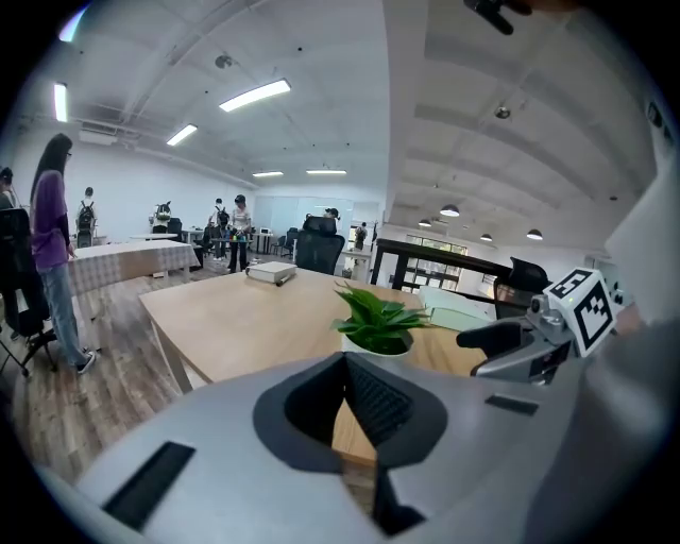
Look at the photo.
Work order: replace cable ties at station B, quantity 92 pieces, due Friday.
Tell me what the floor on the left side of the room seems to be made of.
It seems to be made of wood or wood-look planks.
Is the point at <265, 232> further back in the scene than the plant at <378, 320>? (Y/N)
Y.
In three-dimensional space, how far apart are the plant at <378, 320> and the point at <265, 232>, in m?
6.34
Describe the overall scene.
A wide fisheye view shows a large, bright indoor space with white walls, ceiling lights, desks and office chairs. Several people are standing around the left and middle of the room. In the foreground, a grey gripper faces a wooden table holding a potted plant and a few other items.
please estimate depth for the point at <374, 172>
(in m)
4.82
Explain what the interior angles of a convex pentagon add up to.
The interior angles of a convex pentagon add up to 540 degrees.
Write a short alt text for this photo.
Fisheye view past a gripper toward a desk with a leafy green potted plant, with people standing in a bright room behind it.
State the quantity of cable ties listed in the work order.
92 pieces
